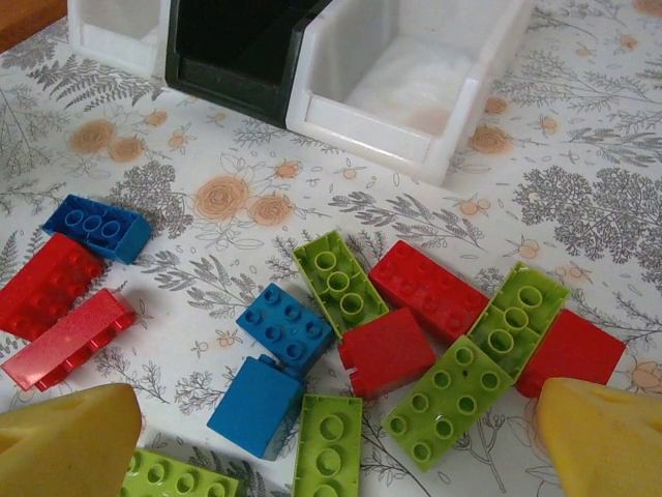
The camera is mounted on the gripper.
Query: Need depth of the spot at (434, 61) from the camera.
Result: Approximately 35.5 cm.
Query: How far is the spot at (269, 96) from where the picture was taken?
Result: 29.4 cm, roughly.
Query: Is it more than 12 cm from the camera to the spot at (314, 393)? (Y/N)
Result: Y.
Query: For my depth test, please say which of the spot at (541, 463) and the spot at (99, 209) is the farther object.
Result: The spot at (99, 209) is further away.
